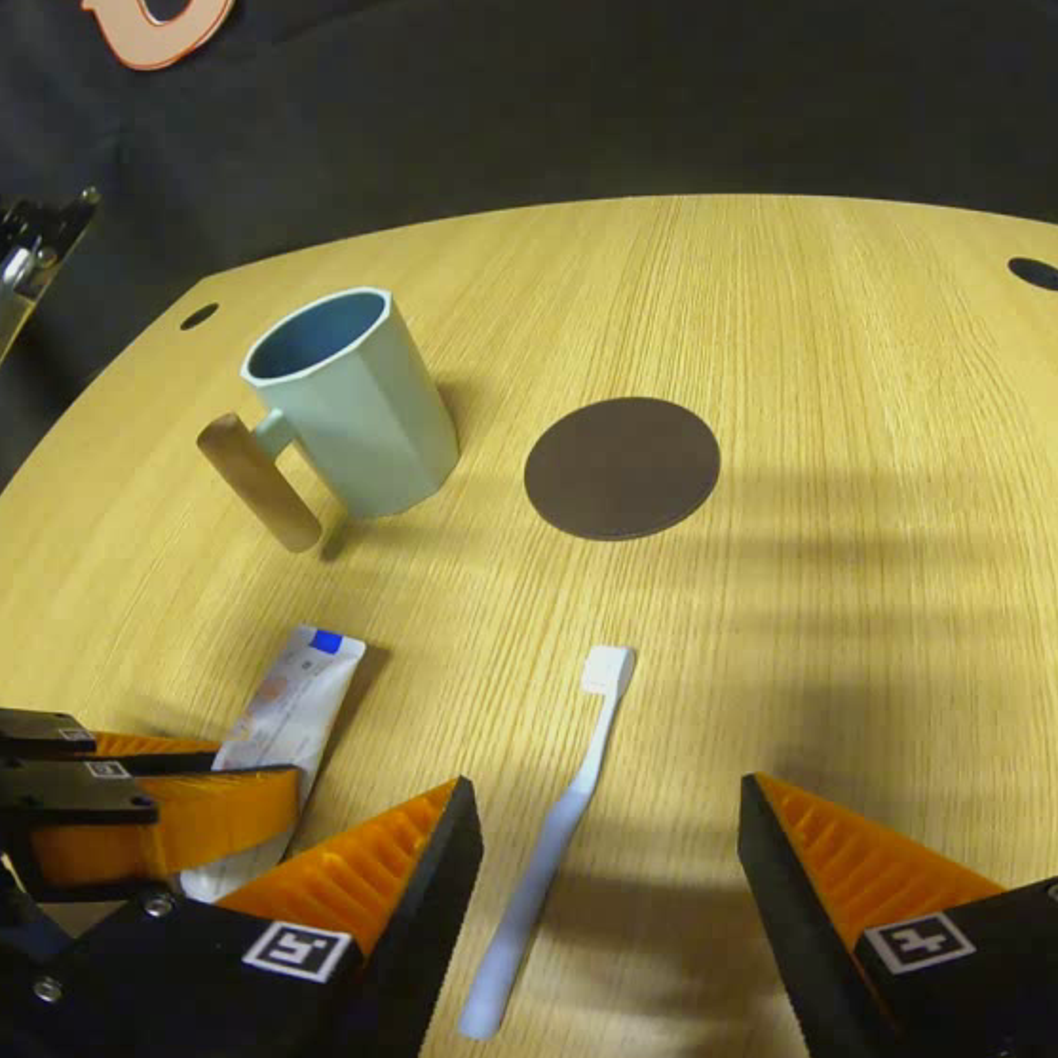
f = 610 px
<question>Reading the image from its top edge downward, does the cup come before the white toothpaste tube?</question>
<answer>Yes.</answer>
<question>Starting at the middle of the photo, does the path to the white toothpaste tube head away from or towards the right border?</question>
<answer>Away from.</answer>
